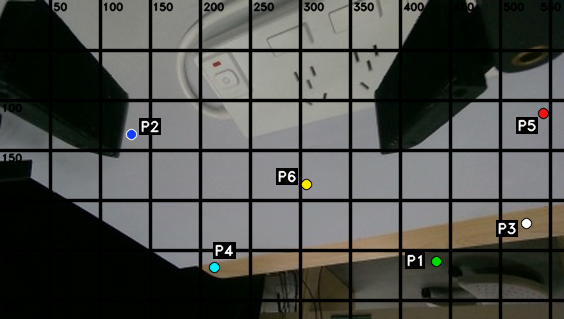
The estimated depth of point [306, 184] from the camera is 33.5 cm.
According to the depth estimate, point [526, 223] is 34.3 cm from the camera.
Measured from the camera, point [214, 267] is 61.1 cm away.
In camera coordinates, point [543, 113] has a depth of 22.3 cm.
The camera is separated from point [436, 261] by 149.9 cm.
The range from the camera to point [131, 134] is 32.9 cm.
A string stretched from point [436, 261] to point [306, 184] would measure 149.1 cm.
